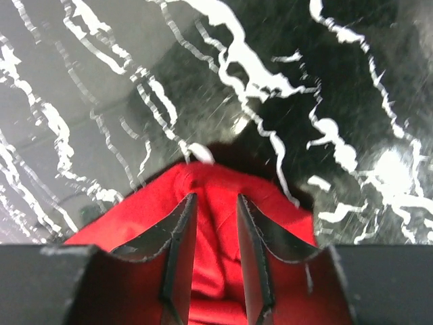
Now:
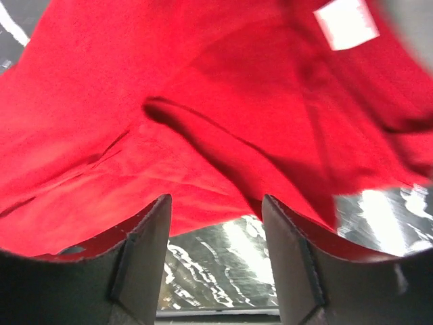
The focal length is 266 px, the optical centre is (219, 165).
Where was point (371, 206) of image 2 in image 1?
out of view
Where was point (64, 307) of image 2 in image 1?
on the gripper
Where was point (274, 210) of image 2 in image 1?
on the gripper
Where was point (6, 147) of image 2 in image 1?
hidden
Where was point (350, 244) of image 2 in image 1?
on the gripper
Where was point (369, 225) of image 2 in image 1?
out of view
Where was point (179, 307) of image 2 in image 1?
out of view
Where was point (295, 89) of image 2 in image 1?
out of view
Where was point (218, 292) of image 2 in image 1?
out of view
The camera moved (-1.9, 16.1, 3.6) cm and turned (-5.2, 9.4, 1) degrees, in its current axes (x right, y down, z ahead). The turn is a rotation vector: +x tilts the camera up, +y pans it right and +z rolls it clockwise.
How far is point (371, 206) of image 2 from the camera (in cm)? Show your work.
Same point in image 1: out of view, so can't triangulate
Estimated depth ≈ 22.5 cm
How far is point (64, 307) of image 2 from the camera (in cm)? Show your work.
Same point in image 1: it moves with the camera, so can't triangulate
Estimated depth ≈ 5.3 cm
